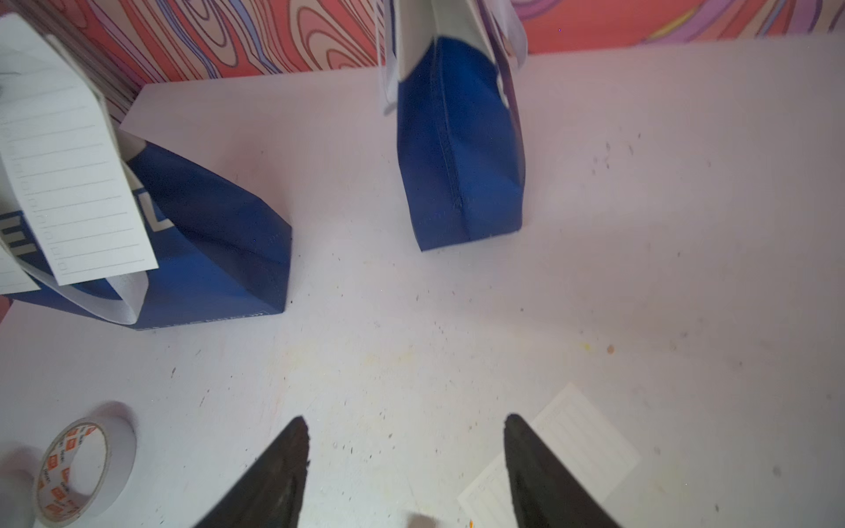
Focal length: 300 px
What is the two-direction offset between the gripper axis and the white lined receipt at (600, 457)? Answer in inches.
right by 6 and down by 6
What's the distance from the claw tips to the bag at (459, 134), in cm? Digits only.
19
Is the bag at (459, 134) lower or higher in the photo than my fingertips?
higher
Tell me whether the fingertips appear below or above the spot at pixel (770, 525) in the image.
above
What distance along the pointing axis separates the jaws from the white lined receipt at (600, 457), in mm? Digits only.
94
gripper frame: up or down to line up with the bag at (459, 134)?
up
